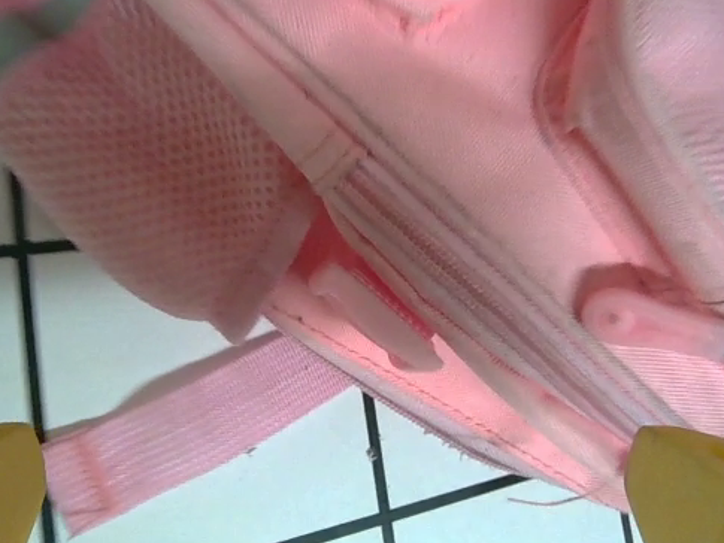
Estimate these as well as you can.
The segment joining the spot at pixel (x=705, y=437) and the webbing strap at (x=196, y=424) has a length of 13.3 cm.
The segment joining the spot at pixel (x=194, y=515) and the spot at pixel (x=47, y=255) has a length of 8.7 cm.
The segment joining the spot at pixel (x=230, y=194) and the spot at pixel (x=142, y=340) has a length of 6.8 cm.
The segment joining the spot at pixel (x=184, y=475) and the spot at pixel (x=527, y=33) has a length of 14.8 cm.
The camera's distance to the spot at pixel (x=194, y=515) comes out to 17.4 cm.
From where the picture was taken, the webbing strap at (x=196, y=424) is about 17.6 cm away.
